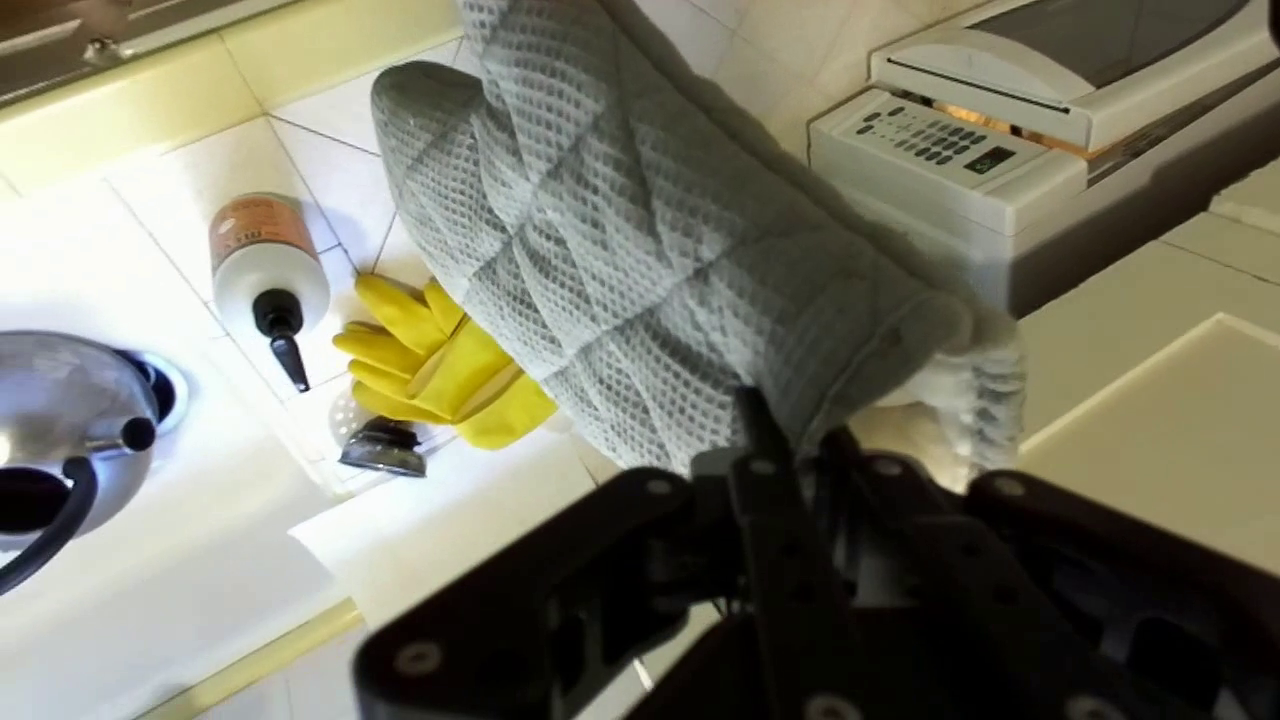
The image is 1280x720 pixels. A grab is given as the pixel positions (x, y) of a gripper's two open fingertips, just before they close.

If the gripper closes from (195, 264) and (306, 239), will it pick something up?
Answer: No

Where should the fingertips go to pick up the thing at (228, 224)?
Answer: [[230, 347], [333, 319]]

